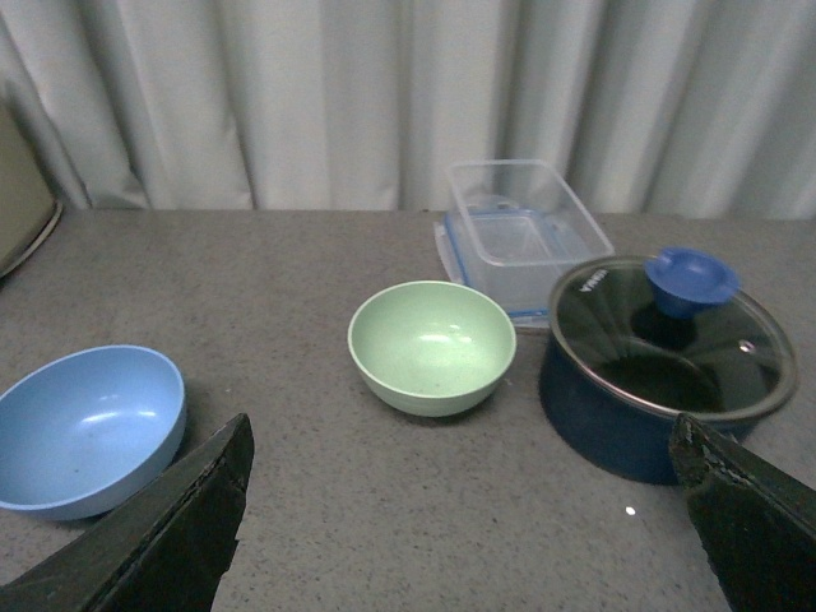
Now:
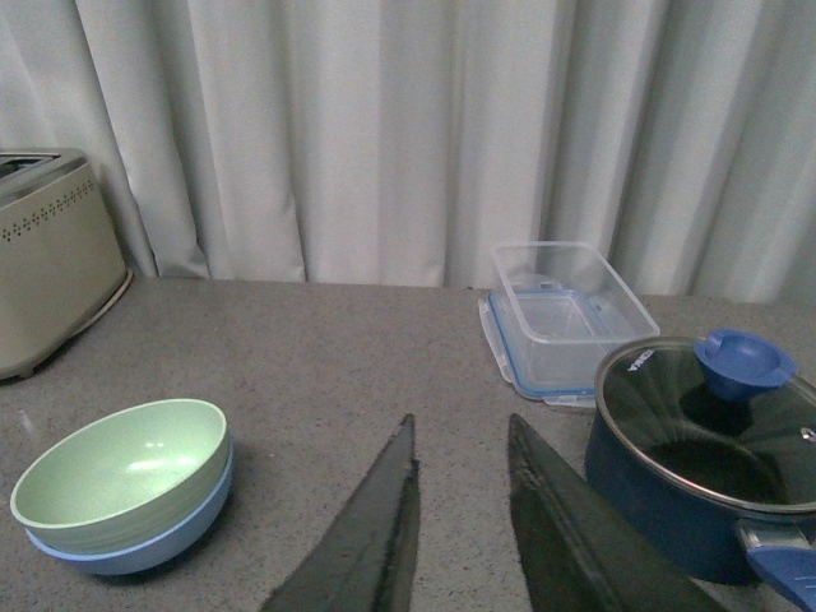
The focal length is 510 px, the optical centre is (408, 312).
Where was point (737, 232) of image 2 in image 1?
[692, 147]
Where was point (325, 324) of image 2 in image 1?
[277, 253]
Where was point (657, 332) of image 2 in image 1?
[611, 251]
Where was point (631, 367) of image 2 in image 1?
[584, 288]
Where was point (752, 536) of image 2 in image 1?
hidden
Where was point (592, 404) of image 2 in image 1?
[546, 325]
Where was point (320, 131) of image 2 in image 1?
[256, 41]
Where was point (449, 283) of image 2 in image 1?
[404, 206]
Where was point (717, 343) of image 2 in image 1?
[667, 261]
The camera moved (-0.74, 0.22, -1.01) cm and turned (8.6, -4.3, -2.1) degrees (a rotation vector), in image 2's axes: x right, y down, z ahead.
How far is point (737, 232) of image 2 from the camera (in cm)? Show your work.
In image 1: (692, 147)
Lens distortion: small
With the camera's turn undone = (692, 147) rotated by (-8.6, 4.3, 2.1) degrees = (738, 234)
Disparity in y = 234 - 232 = 2 px, too small to triangulate
Estimated depth: about 65.9 cm
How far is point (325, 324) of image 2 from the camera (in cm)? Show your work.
In image 1: (277, 253)
Lens distortion: small
With the camera's turn undone = (277, 253) rotated by (-8.6, 4.3, 2.1) degrees = (319, 326)
Disparity in x = 319 - 325 = -6 px, too small to triangulate
Estimated depth: about 62.4 cm
